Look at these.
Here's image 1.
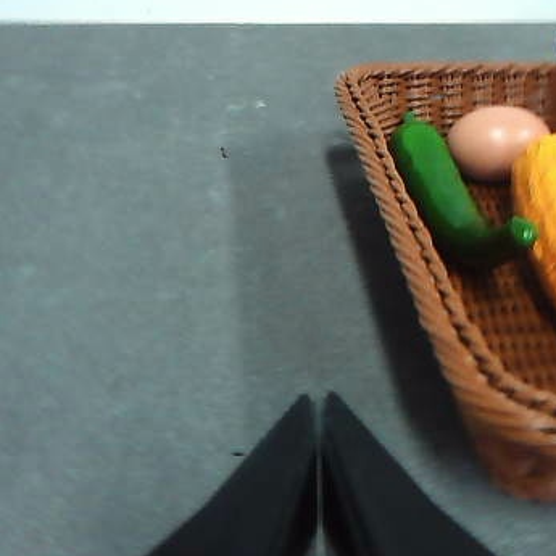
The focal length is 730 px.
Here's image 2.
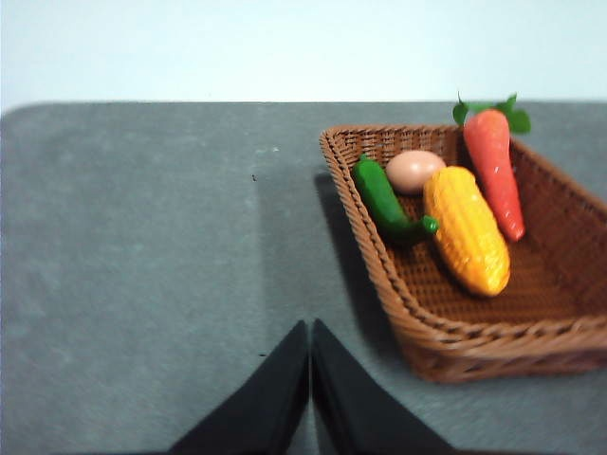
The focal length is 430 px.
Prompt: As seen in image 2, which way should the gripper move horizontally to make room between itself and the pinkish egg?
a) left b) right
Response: a

